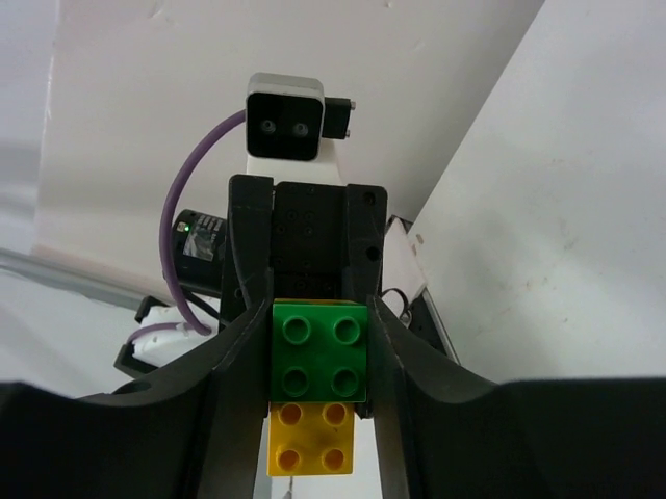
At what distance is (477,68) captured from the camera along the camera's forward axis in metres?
0.594

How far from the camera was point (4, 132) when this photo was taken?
605 mm

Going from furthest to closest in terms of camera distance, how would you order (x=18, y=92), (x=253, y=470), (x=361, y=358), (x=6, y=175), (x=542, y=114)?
(x=6, y=175), (x=18, y=92), (x=542, y=114), (x=361, y=358), (x=253, y=470)

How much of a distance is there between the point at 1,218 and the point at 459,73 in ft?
2.489

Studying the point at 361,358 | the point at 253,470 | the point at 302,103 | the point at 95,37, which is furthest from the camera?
the point at 95,37

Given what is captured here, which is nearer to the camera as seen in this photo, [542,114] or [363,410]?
[363,410]

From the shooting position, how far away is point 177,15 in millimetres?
521

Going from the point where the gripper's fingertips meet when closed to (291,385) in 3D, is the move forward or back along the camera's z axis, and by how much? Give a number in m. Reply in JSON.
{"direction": "back", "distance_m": 0.020}

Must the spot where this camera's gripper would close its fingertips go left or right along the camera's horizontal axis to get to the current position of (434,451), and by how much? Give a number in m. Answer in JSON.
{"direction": "right", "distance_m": 0.019}

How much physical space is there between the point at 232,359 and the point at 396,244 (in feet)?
1.903

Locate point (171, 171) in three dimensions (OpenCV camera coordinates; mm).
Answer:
(-250, -124, 625)

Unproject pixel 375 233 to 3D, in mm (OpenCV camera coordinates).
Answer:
(21, -10, 213)

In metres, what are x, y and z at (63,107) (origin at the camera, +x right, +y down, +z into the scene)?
(-0.374, -0.200, 0.561)

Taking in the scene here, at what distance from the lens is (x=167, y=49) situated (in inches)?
21.24

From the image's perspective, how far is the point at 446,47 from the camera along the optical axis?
0.576 m

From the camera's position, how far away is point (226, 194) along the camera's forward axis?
66.0 centimetres

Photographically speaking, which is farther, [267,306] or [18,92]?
[18,92]

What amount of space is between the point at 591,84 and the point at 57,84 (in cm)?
63.7

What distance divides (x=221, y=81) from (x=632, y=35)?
471 mm

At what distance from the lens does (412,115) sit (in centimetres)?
62.7

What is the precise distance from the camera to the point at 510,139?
1.544ft

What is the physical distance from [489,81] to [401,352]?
2.038 ft

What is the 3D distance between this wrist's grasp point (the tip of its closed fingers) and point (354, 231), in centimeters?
7.0

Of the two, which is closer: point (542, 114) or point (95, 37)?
point (542, 114)

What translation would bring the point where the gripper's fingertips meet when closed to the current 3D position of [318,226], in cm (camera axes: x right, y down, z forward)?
(-0.4, -3.4, 7.8)

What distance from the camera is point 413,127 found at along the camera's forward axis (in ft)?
2.090

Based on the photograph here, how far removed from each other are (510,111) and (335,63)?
0.246 metres
